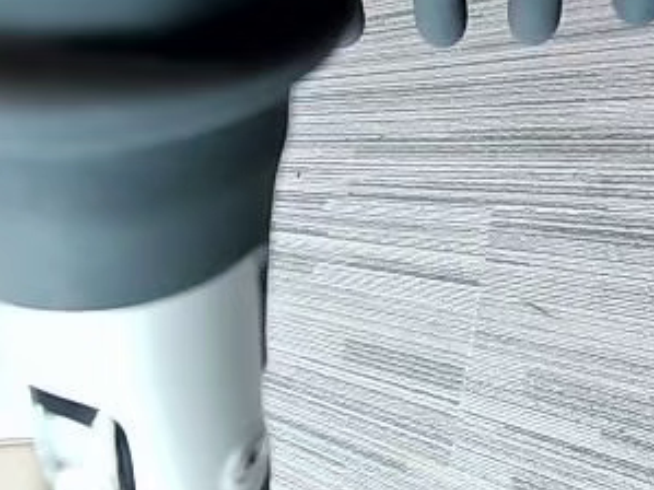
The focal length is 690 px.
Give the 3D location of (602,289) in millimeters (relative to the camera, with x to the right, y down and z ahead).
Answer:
(282, 46, 686)

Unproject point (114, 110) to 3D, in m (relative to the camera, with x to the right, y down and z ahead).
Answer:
(-0.015, -0.009, 0.049)

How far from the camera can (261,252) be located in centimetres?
7.1

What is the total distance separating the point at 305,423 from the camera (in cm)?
96.1

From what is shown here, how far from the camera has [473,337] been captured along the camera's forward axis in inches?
31.19

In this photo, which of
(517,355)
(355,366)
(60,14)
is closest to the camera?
(60,14)

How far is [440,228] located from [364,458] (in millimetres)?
298

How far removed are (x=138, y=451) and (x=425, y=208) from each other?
805 millimetres

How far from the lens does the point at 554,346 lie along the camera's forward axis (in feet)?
2.355

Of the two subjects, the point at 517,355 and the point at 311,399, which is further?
the point at 311,399

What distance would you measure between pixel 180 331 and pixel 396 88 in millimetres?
895

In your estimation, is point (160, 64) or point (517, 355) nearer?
point (160, 64)

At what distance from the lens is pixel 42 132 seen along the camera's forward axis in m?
0.050

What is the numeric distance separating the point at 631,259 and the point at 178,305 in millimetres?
681

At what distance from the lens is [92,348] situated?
67mm

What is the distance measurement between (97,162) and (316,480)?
0.933m

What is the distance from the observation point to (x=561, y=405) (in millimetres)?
706

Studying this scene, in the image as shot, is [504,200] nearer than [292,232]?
Yes

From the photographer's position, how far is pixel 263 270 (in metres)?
0.075

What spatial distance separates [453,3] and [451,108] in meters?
0.695

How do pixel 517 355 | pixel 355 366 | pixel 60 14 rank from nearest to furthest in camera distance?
pixel 60 14
pixel 517 355
pixel 355 366

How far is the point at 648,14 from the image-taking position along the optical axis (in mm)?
155

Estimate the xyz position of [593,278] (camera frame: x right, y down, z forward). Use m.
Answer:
(0.277, 0.036, 0.694)
